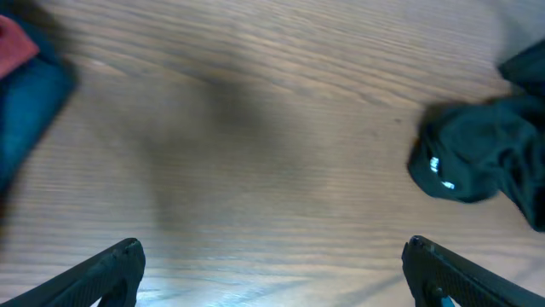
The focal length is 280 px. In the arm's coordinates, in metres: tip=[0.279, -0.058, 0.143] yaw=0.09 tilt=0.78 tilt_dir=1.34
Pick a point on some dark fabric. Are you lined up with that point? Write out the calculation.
Dark fabric: pixel (478, 157)
Going straight down, the gripper lands at: (220, 238)
Gap right in the image ≈ 0.277 m
Gap up in the image ≈ 0.087 m
Image right, in the arm's axes = (cos(yaw), sin(yaw)) = (cos(0.09), sin(0.09)) = (0.996, 0.090)
Image up, in the arm's axes = (-sin(yaw), cos(yaw)) = (-0.090, 0.996)
Move = gap right × image right + gap up × image up = 0.277 × (0.996, 0.090) + 0.087 × (-0.090, 0.996) = (0.268, 0.112) m
Target = tip + move = (0.279, -0.058) + (0.268, 0.112) = (0.547, 0.054) m
Distance to move = √(0.268² + 0.112²) = 0.290 m
Lined up (within 0.02 m)? 0.290 ≥ 0.02, so no
